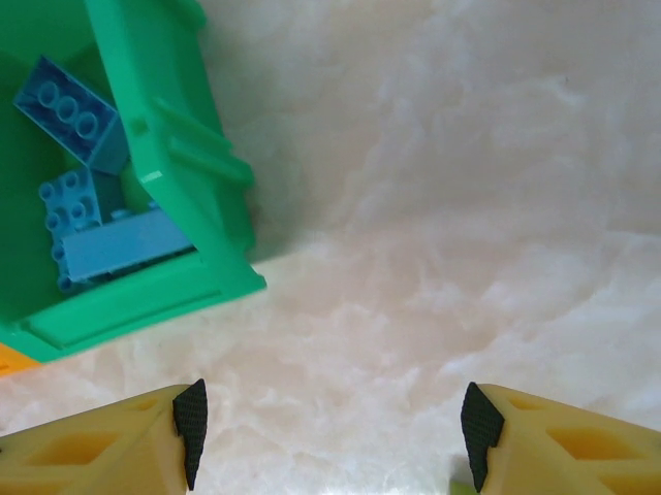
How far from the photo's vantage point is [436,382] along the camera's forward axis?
0.565 feet

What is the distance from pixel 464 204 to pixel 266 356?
114mm

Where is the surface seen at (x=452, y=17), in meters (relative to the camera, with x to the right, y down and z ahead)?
(0.053, -0.103, 0.176)

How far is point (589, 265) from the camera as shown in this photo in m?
0.16

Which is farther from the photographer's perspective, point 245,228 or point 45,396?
point 45,396

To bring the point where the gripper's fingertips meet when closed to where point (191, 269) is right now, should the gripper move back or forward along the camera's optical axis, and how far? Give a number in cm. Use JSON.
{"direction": "forward", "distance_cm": 6.5}

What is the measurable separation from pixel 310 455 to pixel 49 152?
0.21 meters

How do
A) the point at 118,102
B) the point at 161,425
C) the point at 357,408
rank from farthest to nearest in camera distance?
1. the point at 357,408
2. the point at 118,102
3. the point at 161,425

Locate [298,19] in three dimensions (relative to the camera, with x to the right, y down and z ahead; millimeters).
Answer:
(-15, -114, 197)

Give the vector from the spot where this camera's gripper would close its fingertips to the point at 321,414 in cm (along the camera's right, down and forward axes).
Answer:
(-0.5, 3.9, 9.3)

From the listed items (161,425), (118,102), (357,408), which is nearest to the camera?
(161,425)

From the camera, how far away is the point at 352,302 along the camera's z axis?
0.18 metres

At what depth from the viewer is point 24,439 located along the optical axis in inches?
2.60

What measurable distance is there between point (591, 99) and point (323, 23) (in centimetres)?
12.2

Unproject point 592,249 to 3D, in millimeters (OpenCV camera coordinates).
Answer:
(102, -1, 157)

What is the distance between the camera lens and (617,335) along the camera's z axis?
15.4cm

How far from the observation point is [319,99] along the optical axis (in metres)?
0.19

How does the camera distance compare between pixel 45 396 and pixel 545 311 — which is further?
pixel 45 396

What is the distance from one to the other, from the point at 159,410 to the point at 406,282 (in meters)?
0.12

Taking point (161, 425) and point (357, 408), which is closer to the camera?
point (161, 425)

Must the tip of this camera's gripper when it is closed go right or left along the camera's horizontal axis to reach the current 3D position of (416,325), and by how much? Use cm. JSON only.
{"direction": "right", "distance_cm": 3.6}

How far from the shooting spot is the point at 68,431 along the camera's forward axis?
0.07m

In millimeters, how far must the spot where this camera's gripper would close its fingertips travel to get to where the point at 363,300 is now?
91

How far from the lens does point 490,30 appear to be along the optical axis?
172mm

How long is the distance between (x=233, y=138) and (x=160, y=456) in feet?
0.53

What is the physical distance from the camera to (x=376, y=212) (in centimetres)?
18.2
